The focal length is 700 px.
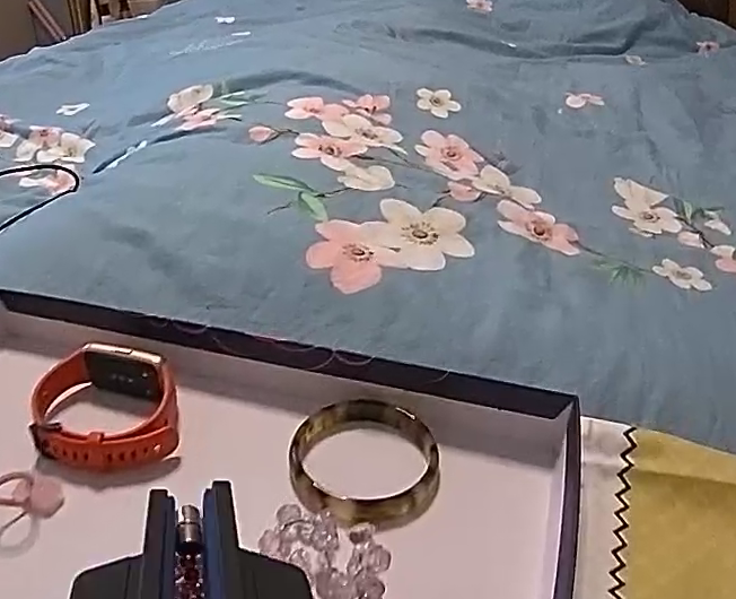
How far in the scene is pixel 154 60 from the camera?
1.106 meters

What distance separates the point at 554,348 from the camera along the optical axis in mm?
476

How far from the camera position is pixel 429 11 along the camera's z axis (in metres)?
1.330

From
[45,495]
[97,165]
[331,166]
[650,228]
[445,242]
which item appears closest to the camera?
[45,495]

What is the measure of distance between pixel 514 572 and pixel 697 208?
0.651m

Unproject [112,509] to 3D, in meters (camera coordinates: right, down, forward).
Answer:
(-0.100, 0.085, 0.255)

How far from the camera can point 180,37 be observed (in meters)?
1.264

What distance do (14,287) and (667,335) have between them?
52.2 centimetres

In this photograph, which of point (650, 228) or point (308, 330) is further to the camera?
point (650, 228)

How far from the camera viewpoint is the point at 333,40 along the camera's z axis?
3.474 ft

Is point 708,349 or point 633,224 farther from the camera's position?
point 633,224

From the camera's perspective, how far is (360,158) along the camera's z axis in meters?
0.681

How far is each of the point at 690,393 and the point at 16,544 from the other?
0.427 m

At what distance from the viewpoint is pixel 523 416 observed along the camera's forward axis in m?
0.291

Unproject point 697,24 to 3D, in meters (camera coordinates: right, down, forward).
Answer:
(0.906, -0.705, 1.581)

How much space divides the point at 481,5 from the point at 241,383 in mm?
1466

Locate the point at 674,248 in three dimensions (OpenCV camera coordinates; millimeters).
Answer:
(320, -55, 665)

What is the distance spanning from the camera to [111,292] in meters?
0.513

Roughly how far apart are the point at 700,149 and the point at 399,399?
81.4 cm

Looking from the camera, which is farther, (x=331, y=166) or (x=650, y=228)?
(x=650, y=228)

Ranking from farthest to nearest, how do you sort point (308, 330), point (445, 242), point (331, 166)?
point (331, 166), point (445, 242), point (308, 330)

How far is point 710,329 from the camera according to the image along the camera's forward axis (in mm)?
524

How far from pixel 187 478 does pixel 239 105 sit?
61.1cm
